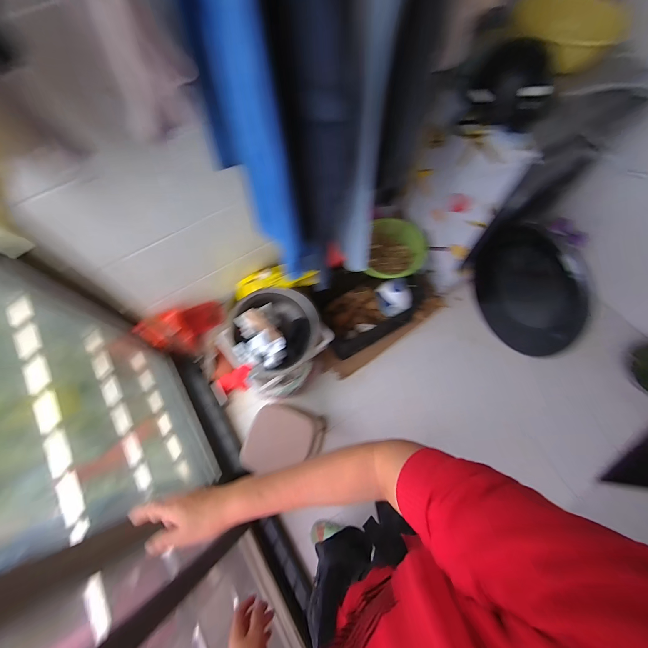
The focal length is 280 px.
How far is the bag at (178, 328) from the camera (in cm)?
132.6
